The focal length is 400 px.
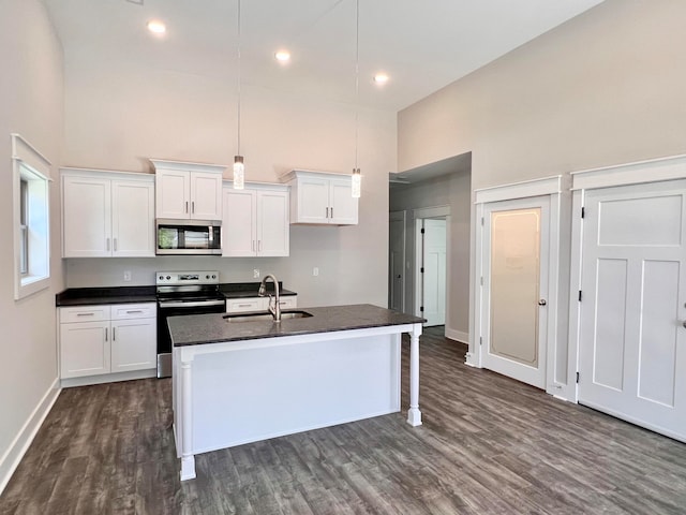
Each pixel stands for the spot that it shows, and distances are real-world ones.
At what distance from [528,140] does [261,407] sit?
3.73 m

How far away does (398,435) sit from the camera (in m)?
3.18

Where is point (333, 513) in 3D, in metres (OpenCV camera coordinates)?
(-0.05, 1.43, 2.24)

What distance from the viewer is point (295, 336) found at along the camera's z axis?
9.28 ft

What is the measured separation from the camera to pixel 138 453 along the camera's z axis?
2875 mm

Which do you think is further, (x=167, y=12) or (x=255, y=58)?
(x=255, y=58)

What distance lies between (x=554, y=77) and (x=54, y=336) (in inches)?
219

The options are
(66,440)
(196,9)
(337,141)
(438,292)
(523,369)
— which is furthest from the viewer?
(438,292)

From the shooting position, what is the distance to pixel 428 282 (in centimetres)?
732

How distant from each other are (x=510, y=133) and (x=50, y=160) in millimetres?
4745

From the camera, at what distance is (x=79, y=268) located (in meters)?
4.62

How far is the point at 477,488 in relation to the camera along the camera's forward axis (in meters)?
2.48

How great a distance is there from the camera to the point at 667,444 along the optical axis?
10.00 feet

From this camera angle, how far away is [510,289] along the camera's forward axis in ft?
15.1

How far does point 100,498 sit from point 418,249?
5.88 metres

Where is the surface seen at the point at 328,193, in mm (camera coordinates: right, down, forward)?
(-193, -850, 5344)

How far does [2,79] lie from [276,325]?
237cm

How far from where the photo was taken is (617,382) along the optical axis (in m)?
3.50

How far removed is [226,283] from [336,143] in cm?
260

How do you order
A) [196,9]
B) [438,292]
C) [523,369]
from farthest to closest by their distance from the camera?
[438,292] → [523,369] → [196,9]

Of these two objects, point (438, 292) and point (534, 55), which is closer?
point (534, 55)

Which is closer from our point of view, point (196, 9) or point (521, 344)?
point (196, 9)

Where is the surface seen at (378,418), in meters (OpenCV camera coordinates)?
(0.31, 1.40, 3.48)
